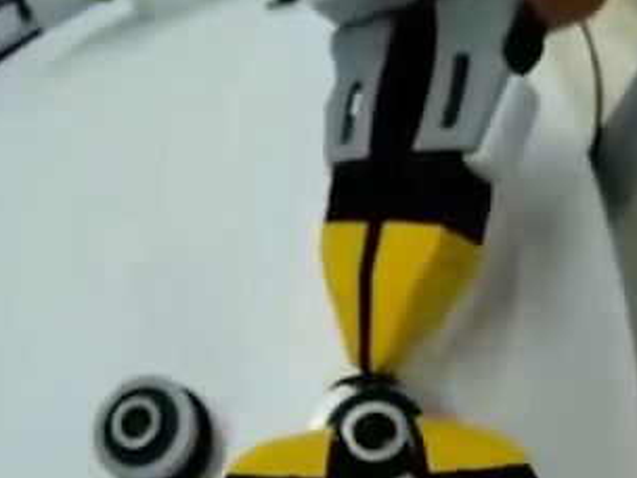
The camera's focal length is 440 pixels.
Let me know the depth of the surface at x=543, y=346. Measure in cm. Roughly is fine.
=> Roughly 15 cm from the viewpoint.
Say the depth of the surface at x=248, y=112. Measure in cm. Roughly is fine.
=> The depth is 33 cm.
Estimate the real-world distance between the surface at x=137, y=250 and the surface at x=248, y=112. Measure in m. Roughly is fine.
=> About 0.15 m apart.
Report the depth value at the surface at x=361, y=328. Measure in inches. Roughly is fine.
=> About 5 in from the camera.
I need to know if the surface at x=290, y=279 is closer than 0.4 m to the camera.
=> Yes
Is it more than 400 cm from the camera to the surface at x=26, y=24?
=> No
